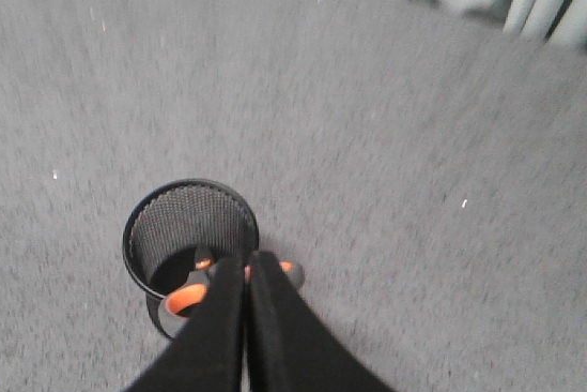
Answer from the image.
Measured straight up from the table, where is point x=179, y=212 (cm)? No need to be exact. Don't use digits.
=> Seven centimetres
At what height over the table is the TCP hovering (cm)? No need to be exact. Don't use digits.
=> Twenty-nine centimetres
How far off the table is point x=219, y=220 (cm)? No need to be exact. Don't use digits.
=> Seven centimetres
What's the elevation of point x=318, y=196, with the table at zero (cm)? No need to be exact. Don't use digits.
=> Zero centimetres
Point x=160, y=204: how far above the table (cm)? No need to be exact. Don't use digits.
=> Nine centimetres
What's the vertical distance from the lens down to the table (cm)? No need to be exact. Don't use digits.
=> Forty centimetres
